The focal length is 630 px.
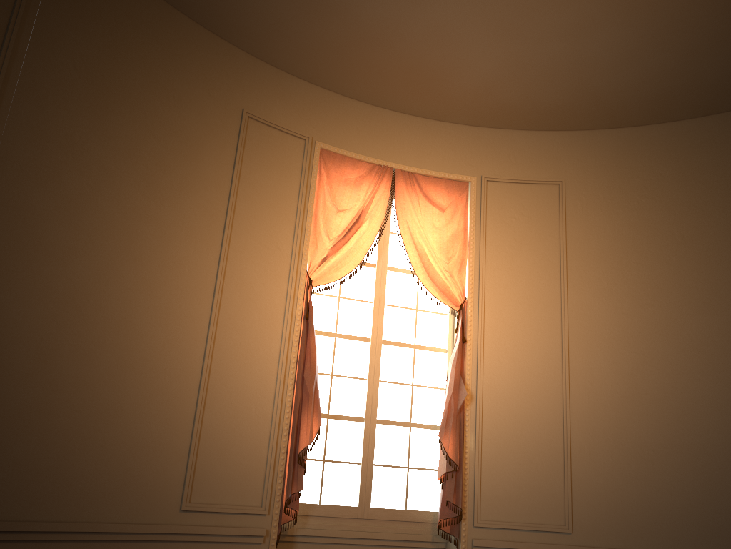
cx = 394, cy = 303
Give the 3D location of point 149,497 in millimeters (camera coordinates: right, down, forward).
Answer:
(-1438, 1137, 3713)

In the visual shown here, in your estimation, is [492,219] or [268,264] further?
[492,219]

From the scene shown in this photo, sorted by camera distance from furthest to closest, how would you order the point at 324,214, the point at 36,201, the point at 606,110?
the point at 606,110, the point at 324,214, the point at 36,201

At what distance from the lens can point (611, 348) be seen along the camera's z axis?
15.9 ft

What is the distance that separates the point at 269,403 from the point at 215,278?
921 mm

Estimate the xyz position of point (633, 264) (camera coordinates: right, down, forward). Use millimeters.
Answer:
(1894, -314, 5020)

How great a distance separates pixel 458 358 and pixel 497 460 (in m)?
0.80

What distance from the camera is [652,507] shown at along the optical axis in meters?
4.46

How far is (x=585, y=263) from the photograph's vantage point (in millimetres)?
5107

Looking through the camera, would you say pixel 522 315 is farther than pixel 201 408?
Yes

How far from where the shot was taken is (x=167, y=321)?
13.1 feet

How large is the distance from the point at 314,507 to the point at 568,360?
2193 mm

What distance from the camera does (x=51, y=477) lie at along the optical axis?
333cm

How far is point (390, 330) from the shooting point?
16.6ft

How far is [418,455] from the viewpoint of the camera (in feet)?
15.9

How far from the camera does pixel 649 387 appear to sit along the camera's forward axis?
185 inches

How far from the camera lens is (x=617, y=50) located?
4.52 metres

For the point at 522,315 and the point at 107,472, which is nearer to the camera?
the point at 107,472

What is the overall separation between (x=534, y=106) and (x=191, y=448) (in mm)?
3708

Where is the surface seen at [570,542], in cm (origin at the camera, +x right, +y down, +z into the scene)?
(124, 169, 449)

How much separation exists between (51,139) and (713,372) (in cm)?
458

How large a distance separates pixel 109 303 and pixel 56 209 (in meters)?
0.59

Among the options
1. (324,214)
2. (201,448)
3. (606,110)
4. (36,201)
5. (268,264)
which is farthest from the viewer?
(606,110)
